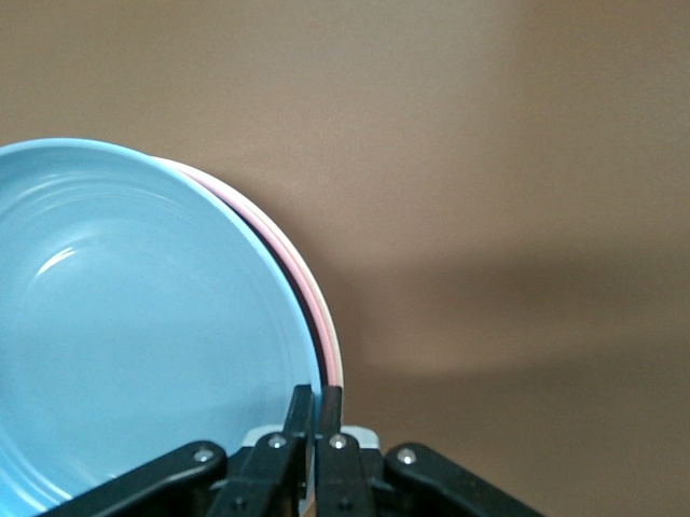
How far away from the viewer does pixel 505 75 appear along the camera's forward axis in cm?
18.1

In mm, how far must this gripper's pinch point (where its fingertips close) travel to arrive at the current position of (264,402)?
24

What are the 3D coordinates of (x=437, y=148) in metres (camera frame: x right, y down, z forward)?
(0.040, -0.051, 0.188)

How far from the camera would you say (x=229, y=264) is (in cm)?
16.4

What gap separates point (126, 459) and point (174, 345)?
0.059m

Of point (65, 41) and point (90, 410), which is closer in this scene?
point (90, 410)

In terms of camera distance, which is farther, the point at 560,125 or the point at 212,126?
the point at 212,126

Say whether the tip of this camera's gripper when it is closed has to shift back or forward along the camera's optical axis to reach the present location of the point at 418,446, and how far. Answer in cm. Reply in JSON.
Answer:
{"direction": "back", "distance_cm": 5.2}

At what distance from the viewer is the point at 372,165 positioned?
192 millimetres

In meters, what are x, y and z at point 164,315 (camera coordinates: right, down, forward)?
(-0.077, 0.023, 0.174)

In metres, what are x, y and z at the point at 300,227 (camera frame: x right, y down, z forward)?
(-0.023, -0.015, 0.199)

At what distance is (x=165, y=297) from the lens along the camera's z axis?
172mm

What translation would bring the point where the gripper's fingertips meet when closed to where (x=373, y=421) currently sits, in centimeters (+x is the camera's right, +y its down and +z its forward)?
(2.3, 1.8, 3.7)

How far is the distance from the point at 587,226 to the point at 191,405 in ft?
0.619

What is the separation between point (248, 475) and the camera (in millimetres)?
99

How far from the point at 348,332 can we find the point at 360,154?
84 mm

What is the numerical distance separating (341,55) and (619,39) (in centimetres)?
11.9

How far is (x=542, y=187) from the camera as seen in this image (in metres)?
0.183

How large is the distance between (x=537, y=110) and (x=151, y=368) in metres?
0.201

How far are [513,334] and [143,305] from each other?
0.533 ft

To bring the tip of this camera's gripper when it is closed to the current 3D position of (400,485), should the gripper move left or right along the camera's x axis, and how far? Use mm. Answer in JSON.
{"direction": "right", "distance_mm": 24}

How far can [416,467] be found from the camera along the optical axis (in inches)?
4.09

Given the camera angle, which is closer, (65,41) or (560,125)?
(560,125)

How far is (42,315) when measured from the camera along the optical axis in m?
0.177

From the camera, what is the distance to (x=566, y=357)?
0.187 m
